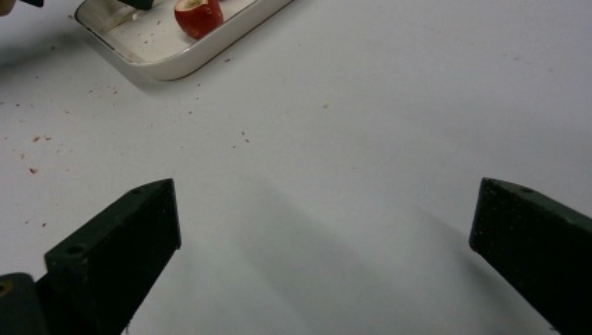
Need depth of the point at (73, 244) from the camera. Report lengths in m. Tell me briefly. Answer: About 0.058 m from the camera.
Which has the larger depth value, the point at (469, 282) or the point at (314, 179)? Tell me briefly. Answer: the point at (314, 179)
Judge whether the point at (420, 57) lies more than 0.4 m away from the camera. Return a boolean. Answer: False
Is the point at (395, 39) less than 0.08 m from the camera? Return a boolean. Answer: False
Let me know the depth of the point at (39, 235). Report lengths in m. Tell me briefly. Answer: It's about 0.144 m away.
